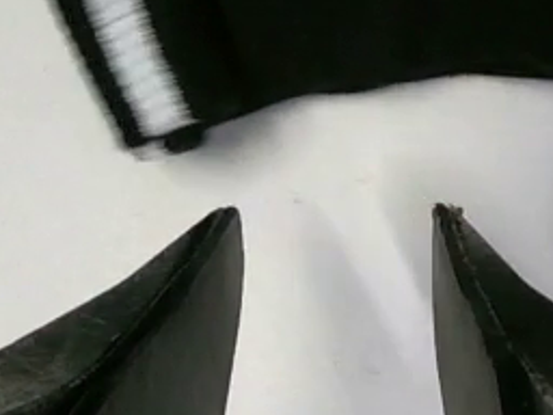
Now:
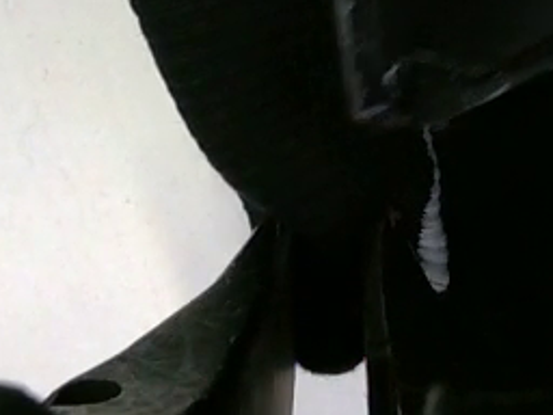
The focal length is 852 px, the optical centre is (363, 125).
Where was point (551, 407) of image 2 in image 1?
on the gripper
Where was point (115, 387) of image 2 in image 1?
on the gripper
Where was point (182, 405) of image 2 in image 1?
on the gripper
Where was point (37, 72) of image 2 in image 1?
out of view
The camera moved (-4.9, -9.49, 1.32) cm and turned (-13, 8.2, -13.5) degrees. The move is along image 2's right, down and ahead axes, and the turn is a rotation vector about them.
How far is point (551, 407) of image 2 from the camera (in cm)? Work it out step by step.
In image 1: it moves with the camera, so can't triangulate
Depth ≈ 3.3 cm
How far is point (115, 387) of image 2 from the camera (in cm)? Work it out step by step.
In image 1: it moves with the camera, so can't triangulate
Depth ≈ 7.6 cm
